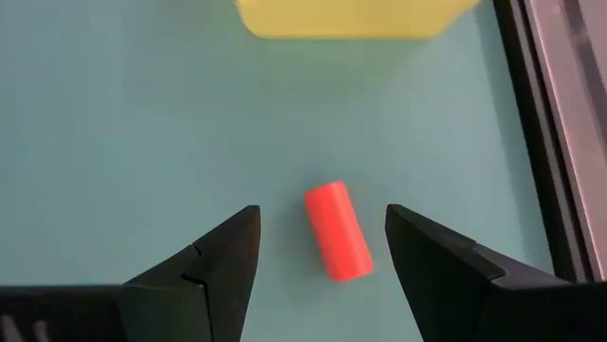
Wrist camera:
Q1. Right or left: which way to slide the gripper toward the red cylinder?
Options: left | right
A1. right

Q2. For the gripper to line up with the red cylinder, what vertical move in the gripper's own frame is needed?
Options: up: 5.9 centimeters | down: 5.9 centimeters
A2. down: 5.9 centimeters

Q3. Along the approach direction, how far is the red cylinder past the fingertips?
Options: 7.9 centimeters | 3.9 centimeters
A3. 7.9 centimeters

